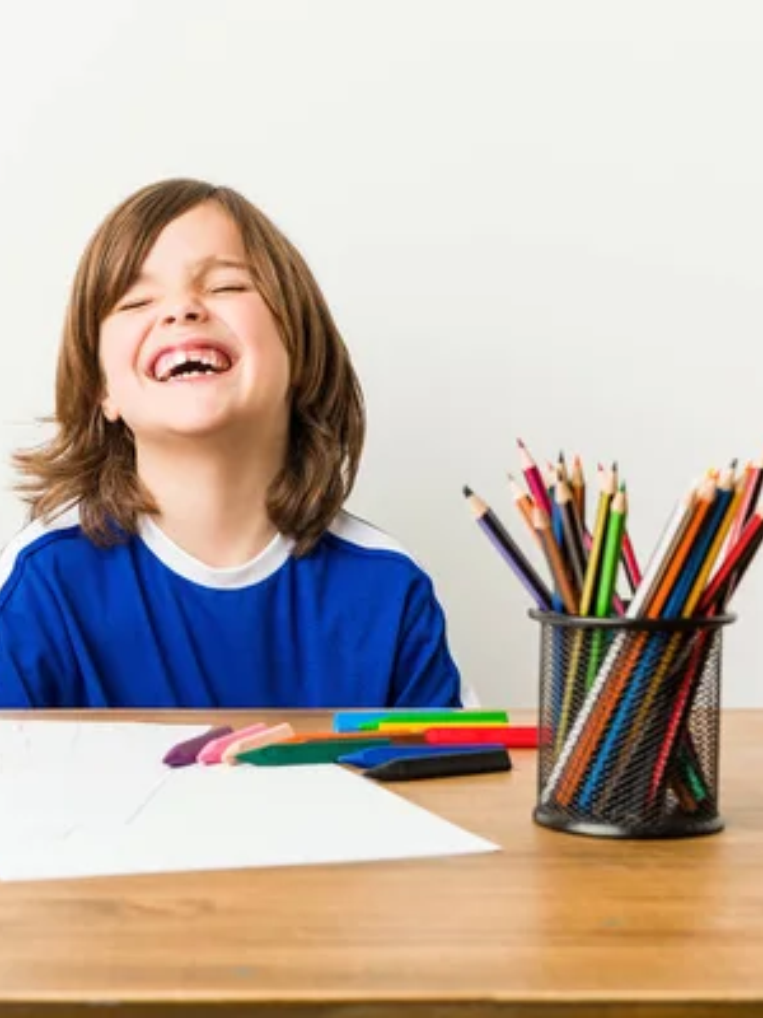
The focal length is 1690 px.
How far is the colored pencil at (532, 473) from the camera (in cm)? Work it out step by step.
Edge pixels: (518, 438), (548, 517)
Physical size across the line of sight ≈ 4.0 cm
Apparent size = √((548 - 518)² + (517 - 438)²) = 85 px
Depth = focal length · physical size / apparent size = 1690 · 4.0 / 85 = 79.5 cm
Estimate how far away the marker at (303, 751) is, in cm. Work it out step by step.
Edge pixels: (239, 753), (387, 746)
Physical size across the line of sight ≈ 8.4 cm
Apparent size = √((387 - 239)² + (753 - 746)²) = 148 px
Depth = focal length · physical size / apparent size = 1690 · 8.4 / 148 = 95.9 cm
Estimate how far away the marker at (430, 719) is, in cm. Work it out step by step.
Edge pixels: (331, 722), (508, 714)
Physical size across the line of sight ≈ 10.9 cm
Apparent size = √((508 - 331)² + (722 - 714)²) = 177 px
Depth = focal length · physical size / apparent size = 1690 · 10.9 / 177 = 104.1 cm
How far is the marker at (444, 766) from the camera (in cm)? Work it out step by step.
Edge pixels: (360, 770), (510, 756)
Physical size across the line of sight ≈ 8.2 cm
Apparent size = √((510 - 360)² + (770 - 756)²) = 151 px
Depth = focal length · physical size / apparent size = 1690 · 8.2 / 151 = 91.8 cm
